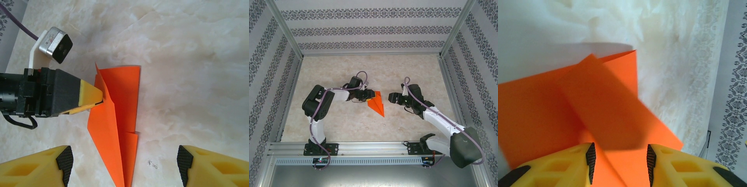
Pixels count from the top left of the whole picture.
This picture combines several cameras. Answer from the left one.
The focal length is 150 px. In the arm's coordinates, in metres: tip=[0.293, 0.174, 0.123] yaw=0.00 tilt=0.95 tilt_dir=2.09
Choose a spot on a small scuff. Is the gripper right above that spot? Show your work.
Small scuff: at (152, 165)
Going straight down, the gripper lands at: (179, 150)
Gap right in the image ≈ -0.035 m
Gap up in the image ≈ -0.018 m
Image right, in the arm's axes = (cos(yaw), sin(yaw)) = (cos(0.00), sin(0.00)) = (1.000, 0.000)
Image up, in the arm's axes = (-sin(yaw), cos(yaw)) = (0.000, 1.000)
Move = gap right * image right + gap up * image up = -0.035 * (1.000, 0.000) + (-0.018) * (0.000, 1.000) = (-0.035, -0.018) m
Target = tip + move = (0.293, 0.174) + (-0.035, -0.018) = (0.258, 0.156) m
Distance to move = sqrt((-0.035)^2 + (-0.018)^2) = 0.039 m
Lined up (within 0.02 m)? 0.039 >= 0.02, so no
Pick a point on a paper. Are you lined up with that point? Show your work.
Paper: at (120, 93)
Going straight down, the gripper lands at: (179, 150)
Gap right in the image ≈ -0.081 m
Gap up in the image ≈ 0.086 m
Image right, in the arm's axes = (cos(yaw), sin(yaw)) = (cos(0.00), sin(0.00)) = (1.000, 0.000)
Image up, in the arm's axes = (-sin(yaw), cos(yaw)) = (0.000, 1.000)
Move = gap right * image right + gap up * image up = -0.081 * (1.000, 0.000) + 0.086 * (0.000, 1.000) = (-0.081, 0.086) m
Target = tip + move = (0.293, 0.174) + (-0.081, 0.086) = (0.212, 0.260) m
Distance to move = sqrt((-0.081)^2 + 0.086^2) = 0.118 m
Lined up (within 0.02 m)? 0.118 >= 0.02, so no
